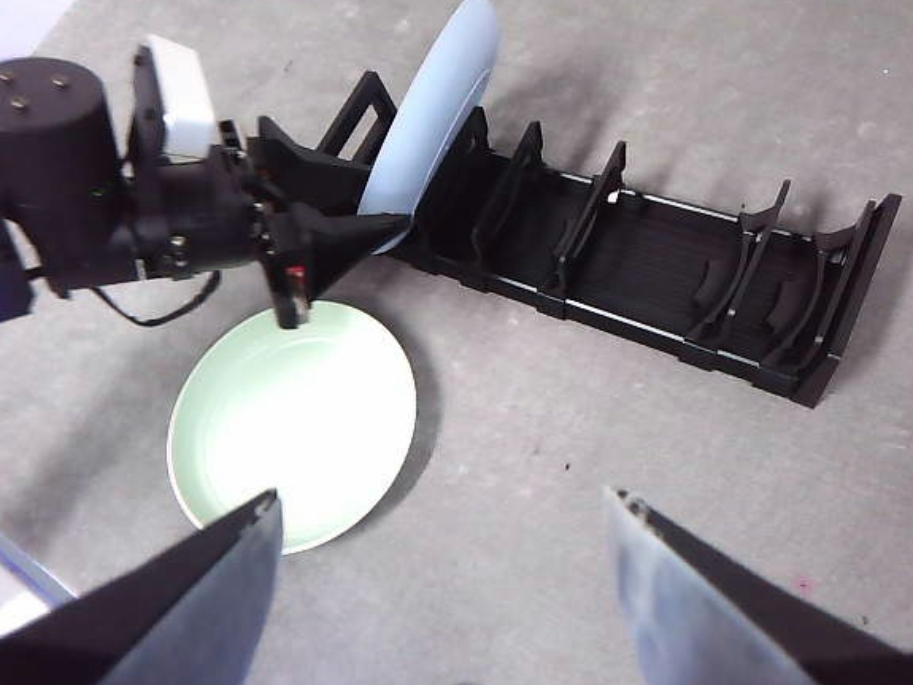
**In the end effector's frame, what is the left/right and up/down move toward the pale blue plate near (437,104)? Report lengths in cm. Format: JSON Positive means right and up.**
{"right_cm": -1.1, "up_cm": 6.5}

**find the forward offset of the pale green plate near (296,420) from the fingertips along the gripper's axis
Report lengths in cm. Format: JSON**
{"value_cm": 39.2}

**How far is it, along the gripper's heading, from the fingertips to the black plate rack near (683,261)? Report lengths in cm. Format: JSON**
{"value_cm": 40.6}

